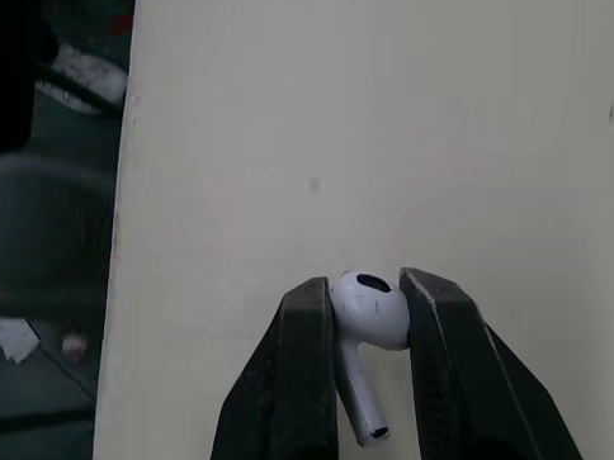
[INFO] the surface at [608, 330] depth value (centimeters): 12
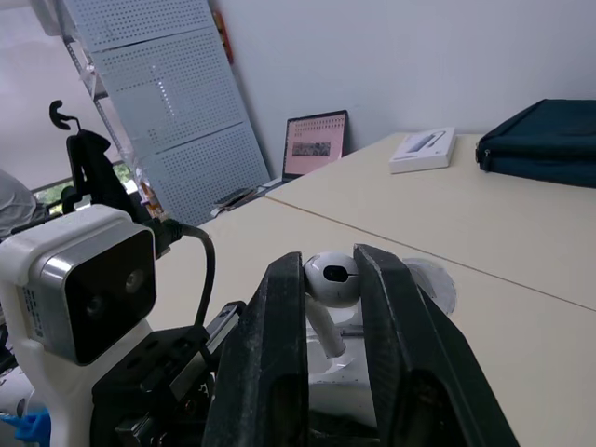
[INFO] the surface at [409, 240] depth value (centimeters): 44
